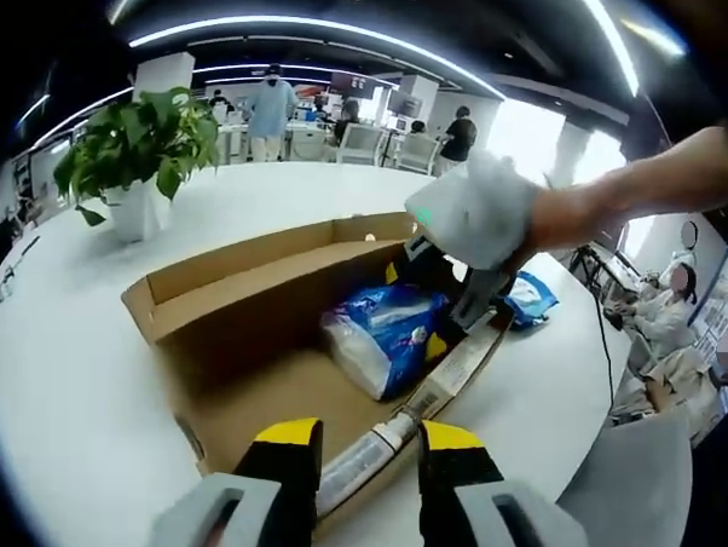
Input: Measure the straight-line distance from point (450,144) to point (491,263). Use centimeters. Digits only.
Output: 345.1
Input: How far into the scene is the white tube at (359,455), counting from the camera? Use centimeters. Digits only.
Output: 14.7
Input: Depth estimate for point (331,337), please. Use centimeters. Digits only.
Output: 24.3
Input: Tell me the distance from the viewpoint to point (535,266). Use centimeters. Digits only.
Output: 59.7
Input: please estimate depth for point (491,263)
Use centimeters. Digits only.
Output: 16.6
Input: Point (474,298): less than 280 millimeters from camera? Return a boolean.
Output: True
